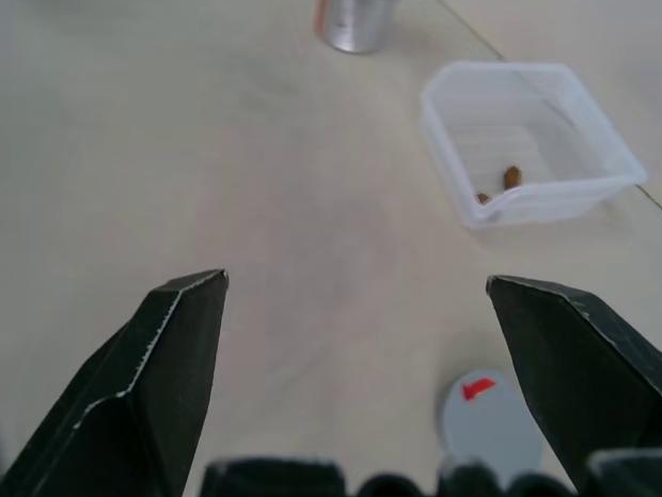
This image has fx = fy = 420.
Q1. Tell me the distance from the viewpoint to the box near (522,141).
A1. 13.6 in

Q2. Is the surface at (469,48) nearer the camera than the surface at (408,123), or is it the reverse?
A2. the surface at (408,123)

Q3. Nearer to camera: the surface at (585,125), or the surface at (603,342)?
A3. the surface at (603,342)

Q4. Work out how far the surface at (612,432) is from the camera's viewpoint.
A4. 2.6 in

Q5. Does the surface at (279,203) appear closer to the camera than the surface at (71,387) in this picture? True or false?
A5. false

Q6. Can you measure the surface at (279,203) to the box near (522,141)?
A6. 8.4 in

